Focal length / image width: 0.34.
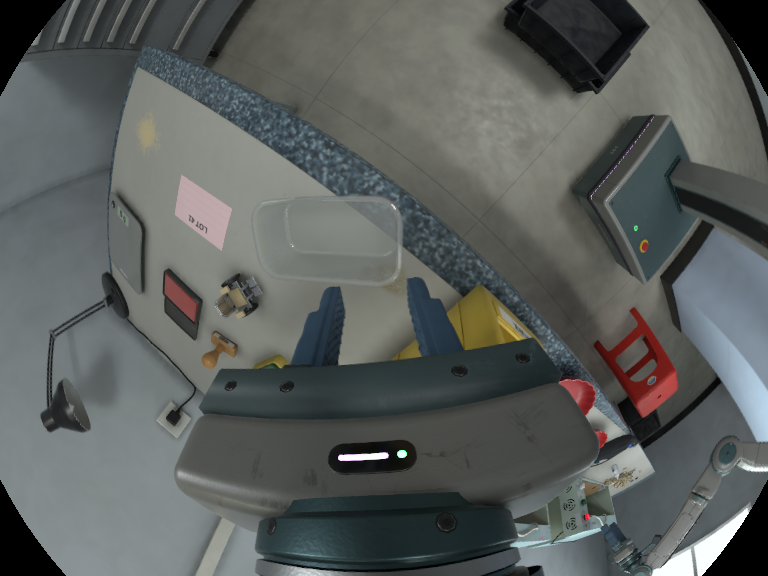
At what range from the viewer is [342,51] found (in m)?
0.68

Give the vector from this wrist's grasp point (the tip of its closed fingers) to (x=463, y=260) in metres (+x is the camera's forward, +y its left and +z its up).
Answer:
(0.130, -0.099, 0.037)

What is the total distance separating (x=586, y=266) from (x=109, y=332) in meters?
1.87

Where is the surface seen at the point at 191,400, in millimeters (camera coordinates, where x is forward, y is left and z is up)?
(593, 598, -349)

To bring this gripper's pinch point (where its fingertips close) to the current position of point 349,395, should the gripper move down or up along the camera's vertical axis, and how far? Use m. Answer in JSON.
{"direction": "down", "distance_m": 0.024}

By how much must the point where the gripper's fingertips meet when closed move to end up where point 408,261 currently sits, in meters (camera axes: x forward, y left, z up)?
(0.140, -0.035, 0.036)

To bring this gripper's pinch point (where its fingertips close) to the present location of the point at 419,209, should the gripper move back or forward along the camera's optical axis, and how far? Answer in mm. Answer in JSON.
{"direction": "forward", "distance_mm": 111}

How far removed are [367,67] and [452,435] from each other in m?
1.07

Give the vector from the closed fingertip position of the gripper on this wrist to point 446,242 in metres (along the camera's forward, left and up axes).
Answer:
(0.123, -0.077, 0.057)

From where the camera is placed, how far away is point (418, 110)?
2.518 feet

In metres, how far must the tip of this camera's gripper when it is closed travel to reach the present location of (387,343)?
0.22

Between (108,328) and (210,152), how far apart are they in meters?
0.78

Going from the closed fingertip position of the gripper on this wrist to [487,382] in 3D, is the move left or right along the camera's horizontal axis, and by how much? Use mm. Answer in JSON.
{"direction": "right", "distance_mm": 34}

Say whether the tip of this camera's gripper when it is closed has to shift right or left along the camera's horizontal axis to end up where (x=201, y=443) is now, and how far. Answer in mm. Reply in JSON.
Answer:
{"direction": "left", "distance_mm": 43}

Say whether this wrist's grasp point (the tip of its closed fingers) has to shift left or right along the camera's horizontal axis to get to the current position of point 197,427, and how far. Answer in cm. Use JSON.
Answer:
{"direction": "left", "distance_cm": 4.7}

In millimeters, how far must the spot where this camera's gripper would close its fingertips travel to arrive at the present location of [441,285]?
166

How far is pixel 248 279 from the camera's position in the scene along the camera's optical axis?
35.3 cm

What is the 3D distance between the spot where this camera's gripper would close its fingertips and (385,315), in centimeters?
18.6

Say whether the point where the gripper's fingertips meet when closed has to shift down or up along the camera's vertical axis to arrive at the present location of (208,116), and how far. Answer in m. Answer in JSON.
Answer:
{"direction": "up", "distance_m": 0.243}

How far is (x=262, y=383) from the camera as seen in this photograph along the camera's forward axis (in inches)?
2.76
